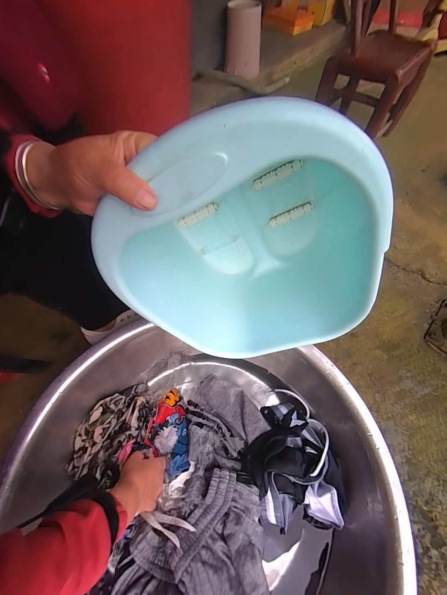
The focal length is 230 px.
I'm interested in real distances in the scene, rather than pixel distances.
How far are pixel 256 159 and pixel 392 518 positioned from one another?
1.816ft

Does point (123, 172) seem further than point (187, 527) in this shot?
No

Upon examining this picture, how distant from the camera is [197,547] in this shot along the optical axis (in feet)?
1.334

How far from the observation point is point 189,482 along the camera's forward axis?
1.534 feet

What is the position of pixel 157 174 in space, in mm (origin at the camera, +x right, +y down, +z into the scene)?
(-54, -100, 184)

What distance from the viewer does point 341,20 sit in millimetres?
1497

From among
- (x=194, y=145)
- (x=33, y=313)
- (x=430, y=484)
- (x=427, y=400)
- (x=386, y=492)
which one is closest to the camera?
(x=194, y=145)

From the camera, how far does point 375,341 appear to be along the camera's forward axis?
0.670m

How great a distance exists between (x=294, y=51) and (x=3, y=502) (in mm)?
2423

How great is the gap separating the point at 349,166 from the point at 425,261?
0.870 meters

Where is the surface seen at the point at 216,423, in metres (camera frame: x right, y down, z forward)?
(-0.016, 0.297, 0.533)

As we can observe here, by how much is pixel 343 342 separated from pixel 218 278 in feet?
1.397

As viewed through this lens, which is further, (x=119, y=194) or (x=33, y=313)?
(x=33, y=313)

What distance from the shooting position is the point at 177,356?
0.589 meters

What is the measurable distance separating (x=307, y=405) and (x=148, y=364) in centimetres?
40.4

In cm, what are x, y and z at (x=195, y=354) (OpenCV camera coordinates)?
(-7.6, 15.3, 60.9)

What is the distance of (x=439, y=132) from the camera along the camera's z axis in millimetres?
1020

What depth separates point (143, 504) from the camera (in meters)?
0.421

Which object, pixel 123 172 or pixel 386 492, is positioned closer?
pixel 123 172

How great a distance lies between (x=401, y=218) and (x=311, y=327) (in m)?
0.808

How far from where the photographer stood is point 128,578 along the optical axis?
1.304ft

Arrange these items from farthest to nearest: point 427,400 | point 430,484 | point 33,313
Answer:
point 33,313 > point 427,400 > point 430,484

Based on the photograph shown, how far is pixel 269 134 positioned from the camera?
163mm
